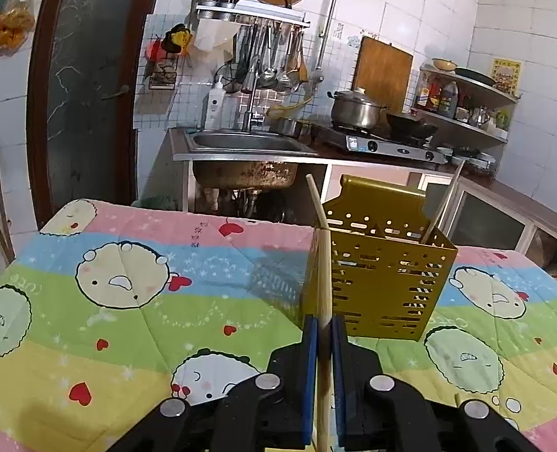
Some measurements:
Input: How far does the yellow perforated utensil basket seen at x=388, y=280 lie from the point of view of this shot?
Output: 29.9cm
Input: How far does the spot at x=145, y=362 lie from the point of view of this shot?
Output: 25.7cm
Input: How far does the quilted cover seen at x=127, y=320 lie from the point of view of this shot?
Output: 30.0cm
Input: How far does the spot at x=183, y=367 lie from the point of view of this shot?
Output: 26.2cm
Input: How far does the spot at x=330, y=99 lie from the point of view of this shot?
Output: 165.1cm
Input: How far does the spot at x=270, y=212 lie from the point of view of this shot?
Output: 162.9cm
